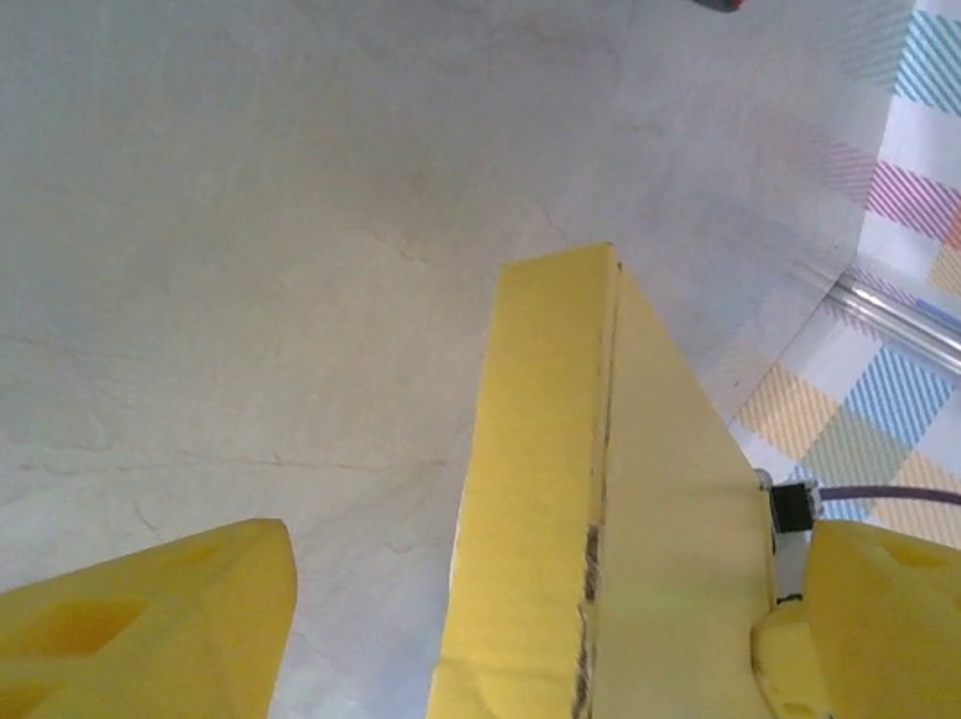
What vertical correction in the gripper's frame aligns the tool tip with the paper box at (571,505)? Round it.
It's 1 inch down.
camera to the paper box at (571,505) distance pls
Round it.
Its depth is about 5 inches.
